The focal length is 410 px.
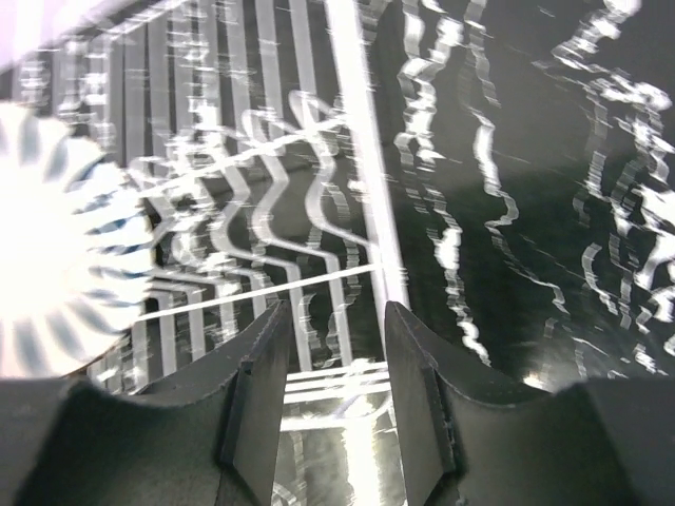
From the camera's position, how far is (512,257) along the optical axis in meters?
0.260

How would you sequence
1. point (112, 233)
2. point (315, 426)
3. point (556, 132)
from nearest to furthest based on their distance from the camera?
point (556, 132) → point (315, 426) → point (112, 233)

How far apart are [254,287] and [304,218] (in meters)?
0.067

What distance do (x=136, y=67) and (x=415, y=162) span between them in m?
0.322

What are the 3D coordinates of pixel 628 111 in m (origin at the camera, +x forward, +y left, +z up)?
(0.248, -0.174, 0.089)

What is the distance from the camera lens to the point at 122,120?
42.0 cm

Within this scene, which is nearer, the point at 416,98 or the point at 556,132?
the point at 556,132

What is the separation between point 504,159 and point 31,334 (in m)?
0.341

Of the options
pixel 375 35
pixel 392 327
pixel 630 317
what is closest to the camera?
pixel 392 327

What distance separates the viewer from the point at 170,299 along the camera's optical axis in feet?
1.175

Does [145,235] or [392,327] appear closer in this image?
[392,327]

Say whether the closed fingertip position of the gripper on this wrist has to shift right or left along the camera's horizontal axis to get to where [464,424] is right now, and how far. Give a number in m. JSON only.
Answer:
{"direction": "right", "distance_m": 0.018}

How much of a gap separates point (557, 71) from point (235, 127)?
252 millimetres

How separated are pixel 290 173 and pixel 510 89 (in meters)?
0.171

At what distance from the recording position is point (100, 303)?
0.327 m

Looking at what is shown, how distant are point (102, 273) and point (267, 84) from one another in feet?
0.688

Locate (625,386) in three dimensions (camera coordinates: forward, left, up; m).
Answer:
(0.033, -0.023, -0.011)

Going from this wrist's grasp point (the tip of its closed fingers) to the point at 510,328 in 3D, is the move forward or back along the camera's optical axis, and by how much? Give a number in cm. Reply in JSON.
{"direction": "forward", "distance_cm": 10.5}

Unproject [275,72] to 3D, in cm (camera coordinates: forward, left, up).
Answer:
(35.4, 5.7, 16.0)

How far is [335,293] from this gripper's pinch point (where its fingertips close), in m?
0.152

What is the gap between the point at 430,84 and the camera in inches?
11.76

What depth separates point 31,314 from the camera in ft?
0.930

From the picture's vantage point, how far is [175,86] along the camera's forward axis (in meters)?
0.397

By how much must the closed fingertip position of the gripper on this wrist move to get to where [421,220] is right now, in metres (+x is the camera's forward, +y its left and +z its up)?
(0.137, -0.057, 0.045)

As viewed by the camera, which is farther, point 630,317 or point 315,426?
point 315,426

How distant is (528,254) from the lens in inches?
10.10

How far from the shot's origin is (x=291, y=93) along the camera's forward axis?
1.128 feet
